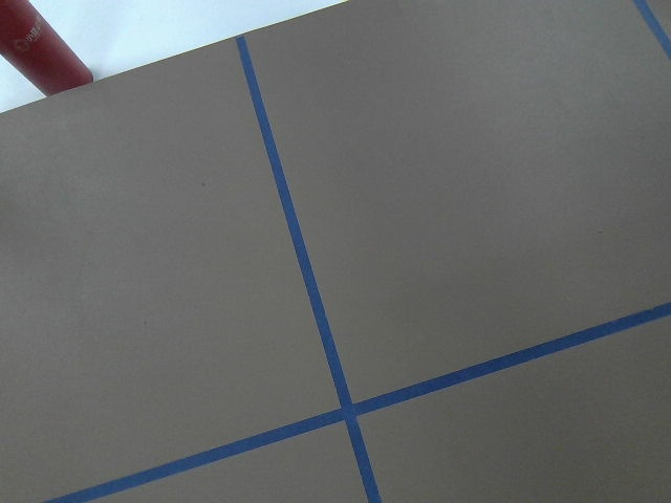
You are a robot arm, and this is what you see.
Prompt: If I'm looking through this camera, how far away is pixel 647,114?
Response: 458 millimetres

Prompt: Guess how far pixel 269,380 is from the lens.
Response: 423 millimetres

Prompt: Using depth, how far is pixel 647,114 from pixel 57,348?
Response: 593 millimetres

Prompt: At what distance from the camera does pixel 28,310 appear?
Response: 462 millimetres

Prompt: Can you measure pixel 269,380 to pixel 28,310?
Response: 244 millimetres

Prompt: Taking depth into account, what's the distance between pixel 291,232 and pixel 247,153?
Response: 96 millimetres

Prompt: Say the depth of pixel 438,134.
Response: 472 millimetres

